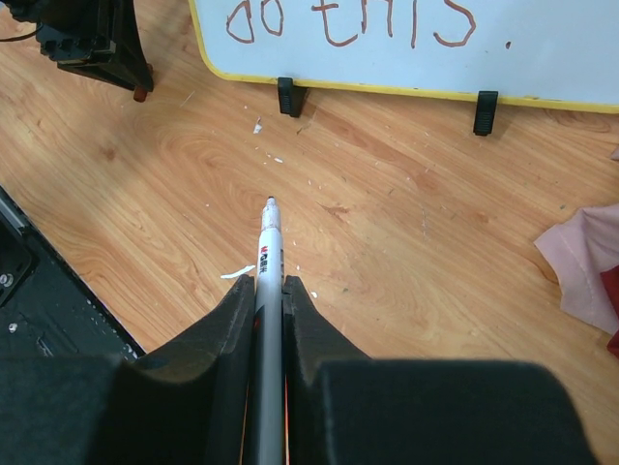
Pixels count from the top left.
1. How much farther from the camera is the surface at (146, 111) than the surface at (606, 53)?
6.8 in
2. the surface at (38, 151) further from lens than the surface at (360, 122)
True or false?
true
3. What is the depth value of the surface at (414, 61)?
12.2 in
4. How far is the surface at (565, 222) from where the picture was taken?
11.7 in
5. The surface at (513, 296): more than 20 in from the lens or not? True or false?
false
